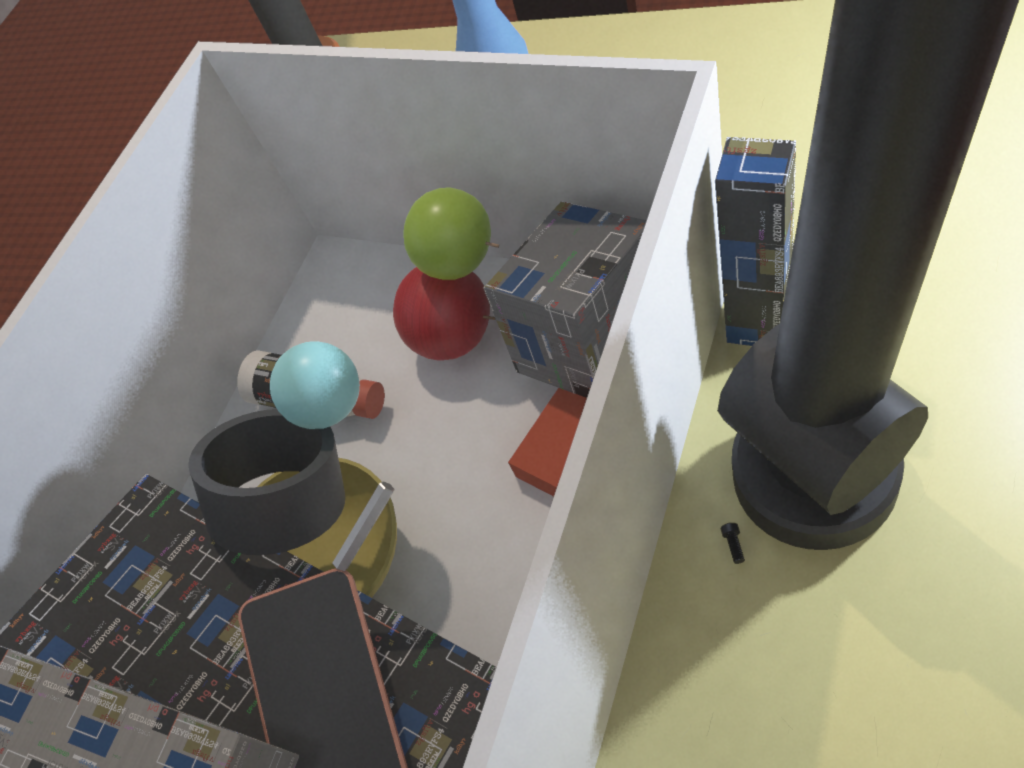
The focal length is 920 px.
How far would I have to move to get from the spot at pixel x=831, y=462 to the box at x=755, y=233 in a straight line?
16.2 cm
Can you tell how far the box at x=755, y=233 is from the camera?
59.9 cm
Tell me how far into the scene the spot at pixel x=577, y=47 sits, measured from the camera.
94.1 cm
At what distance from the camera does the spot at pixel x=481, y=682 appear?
54.5 cm
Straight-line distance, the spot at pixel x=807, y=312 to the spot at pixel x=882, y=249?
6.2 cm
